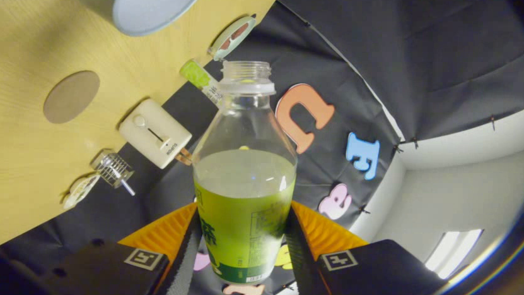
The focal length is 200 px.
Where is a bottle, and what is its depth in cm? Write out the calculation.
Pixel: (244, 156)
Edge pixels: (193, 172), (295, 172)
Size in the image = 295 − 193 = 102 px
True size ≈ 5.4 cm
Distance from the camera = focal length × true size / size in the image = 200 × 5.4 / 102 = 10.6 cm
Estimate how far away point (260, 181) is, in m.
0.10
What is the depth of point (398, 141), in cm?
128.8
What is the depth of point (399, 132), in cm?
125.5
